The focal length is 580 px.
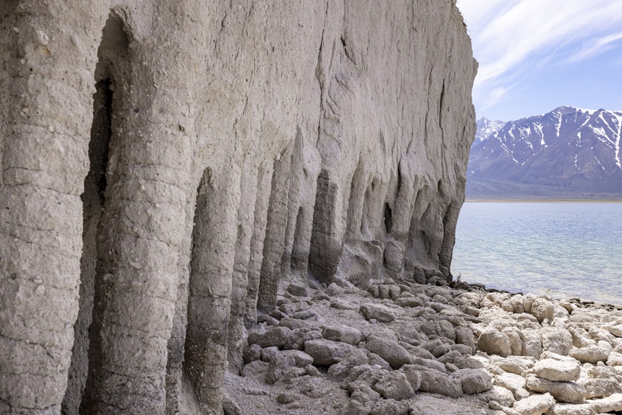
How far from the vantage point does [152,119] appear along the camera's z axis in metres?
2.94

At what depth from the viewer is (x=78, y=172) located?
8.25 ft

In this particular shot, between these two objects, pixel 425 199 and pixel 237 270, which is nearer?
pixel 237 270

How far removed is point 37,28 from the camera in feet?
7.85

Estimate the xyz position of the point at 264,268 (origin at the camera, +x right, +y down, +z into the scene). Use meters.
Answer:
(-0.51, 0.67, 6.35)

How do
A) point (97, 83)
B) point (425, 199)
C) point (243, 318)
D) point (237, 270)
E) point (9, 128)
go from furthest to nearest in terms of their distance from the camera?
point (425, 199) > point (243, 318) > point (237, 270) > point (97, 83) > point (9, 128)

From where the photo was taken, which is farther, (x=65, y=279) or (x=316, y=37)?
(x=316, y=37)

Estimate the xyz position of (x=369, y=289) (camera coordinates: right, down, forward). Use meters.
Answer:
(0.89, 1.26, 8.88)

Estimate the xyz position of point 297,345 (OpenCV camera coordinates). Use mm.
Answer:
(-124, 1235, 5181)

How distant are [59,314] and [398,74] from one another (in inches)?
425

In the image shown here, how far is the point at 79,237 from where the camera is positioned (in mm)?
2524

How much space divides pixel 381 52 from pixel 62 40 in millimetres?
9191

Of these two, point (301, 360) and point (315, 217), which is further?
point (315, 217)

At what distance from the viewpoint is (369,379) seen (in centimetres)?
456

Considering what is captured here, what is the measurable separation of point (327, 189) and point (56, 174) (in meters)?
6.31

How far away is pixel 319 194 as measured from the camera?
8627mm

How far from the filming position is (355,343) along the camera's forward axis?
5.45 meters

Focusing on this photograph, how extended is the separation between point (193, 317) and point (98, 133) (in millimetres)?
1333

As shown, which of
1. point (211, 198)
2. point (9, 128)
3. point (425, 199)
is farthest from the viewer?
point (425, 199)

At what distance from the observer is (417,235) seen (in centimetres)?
1406

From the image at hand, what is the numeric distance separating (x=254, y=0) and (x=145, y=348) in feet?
8.91

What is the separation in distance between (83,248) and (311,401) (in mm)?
2036

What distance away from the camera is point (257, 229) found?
555 centimetres
